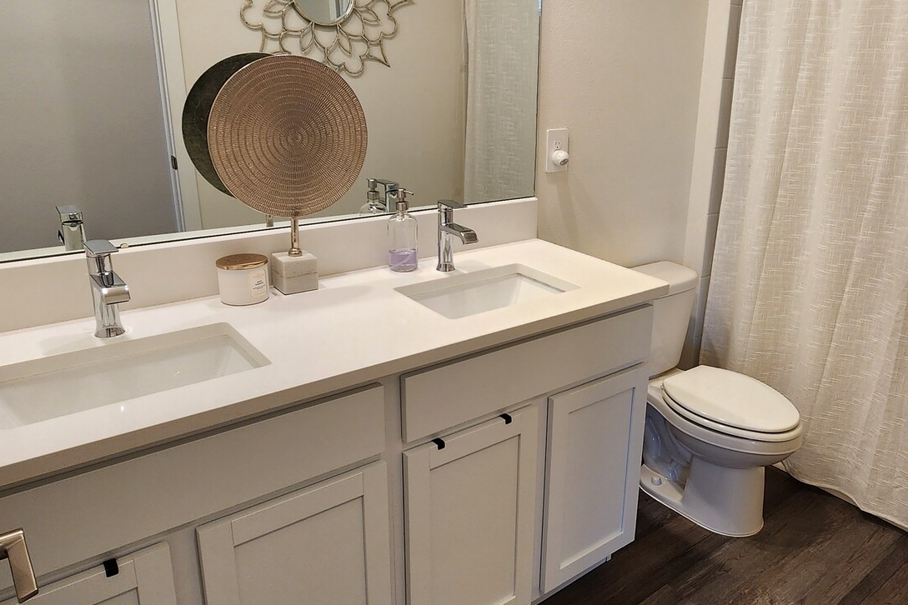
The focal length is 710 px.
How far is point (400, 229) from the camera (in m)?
1.720
